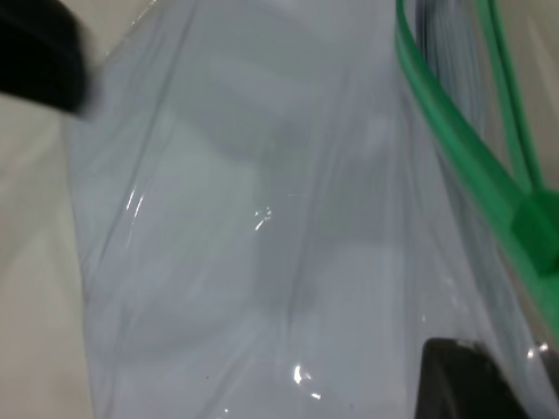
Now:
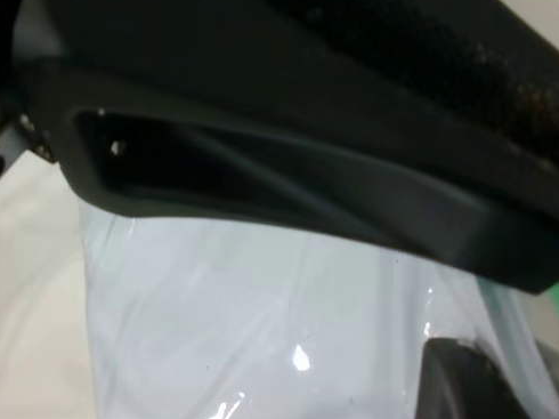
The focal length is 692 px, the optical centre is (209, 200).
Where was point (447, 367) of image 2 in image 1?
on the gripper
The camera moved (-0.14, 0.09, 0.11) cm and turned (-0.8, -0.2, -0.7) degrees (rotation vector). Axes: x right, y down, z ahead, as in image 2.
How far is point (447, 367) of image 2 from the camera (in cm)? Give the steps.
Match in image 1: it moves with the camera, so can't triangulate
Estimated depth ≈ 11.1 cm
